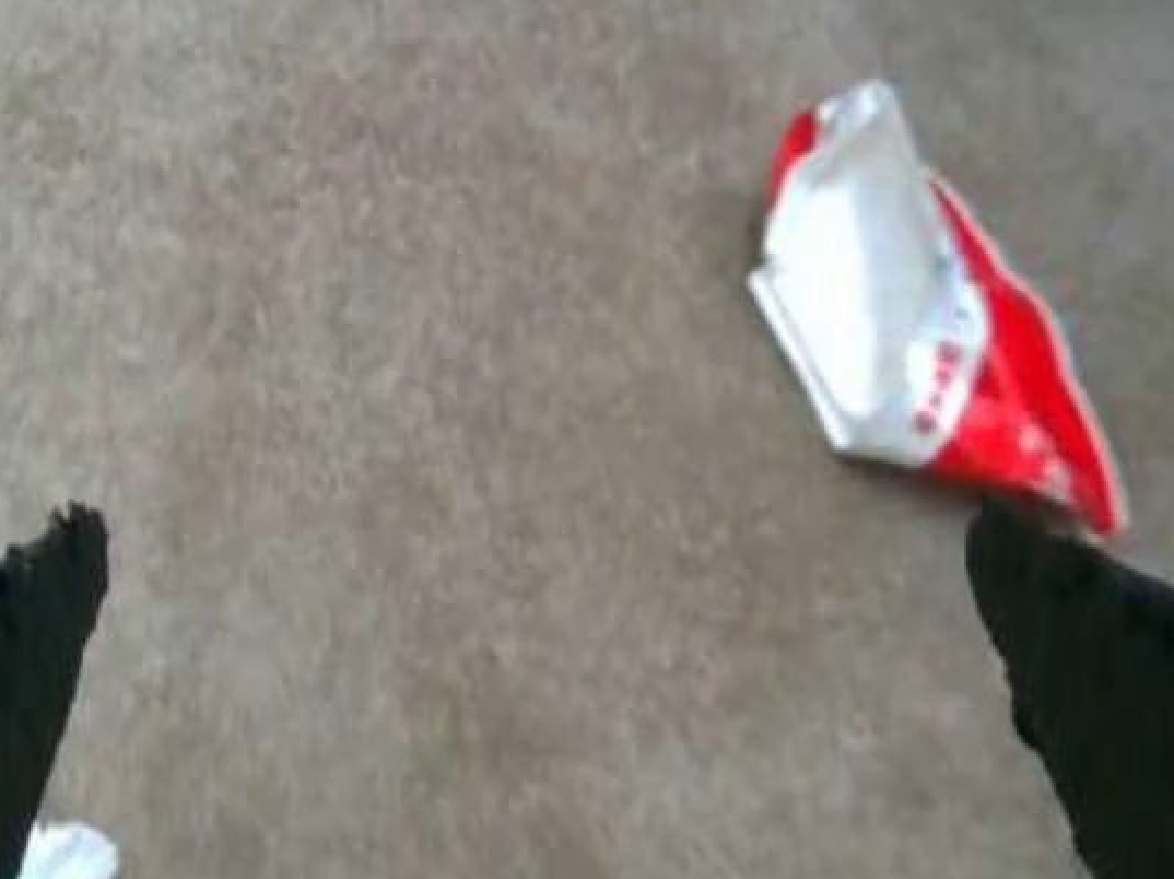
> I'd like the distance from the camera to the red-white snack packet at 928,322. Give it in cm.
36.1
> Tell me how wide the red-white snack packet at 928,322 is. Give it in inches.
3.9
